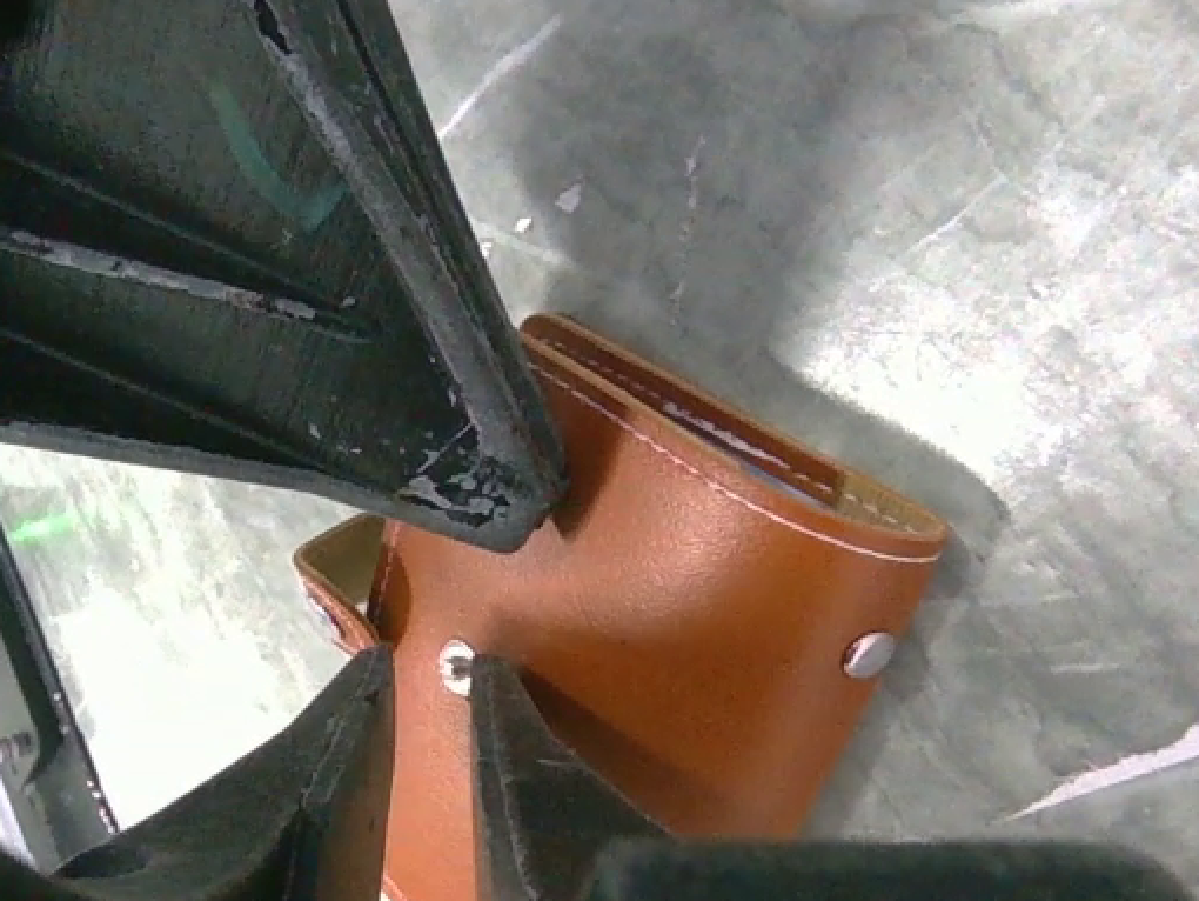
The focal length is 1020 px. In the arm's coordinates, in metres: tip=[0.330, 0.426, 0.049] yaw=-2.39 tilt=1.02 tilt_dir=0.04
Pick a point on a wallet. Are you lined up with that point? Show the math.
Wallet: pixel (701, 603)
Going straight down, the gripper lands at: (582, 626)
Offset right in the picture ~ 0.037 m
Offset up in the picture ~ 0.018 m
Picture right, in the arm's axes = (cos(yaw), sin(yaw)) = (cos(-2.39), sin(-2.39)) = (-0.731, -0.683)
Picture up, in the arm's axes = (-sin(yaw), cos(yaw)) = (0.683, -0.731)
Move = offset right * picture right + offset up * picture up = 0.037 * (-0.731, -0.683) + 0.018 * (0.683, -0.731) = (-0.015, -0.038) m
Target = tip + move = (0.330, 0.426) + (-0.015, -0.038) = (0.315, 0.388) m
Length of the move = sqrt((-0.015)**2 + (-0.038)**2) = 0.041 m
Lined up (within 0.02 m)? 0.041 >= 0.02, so no
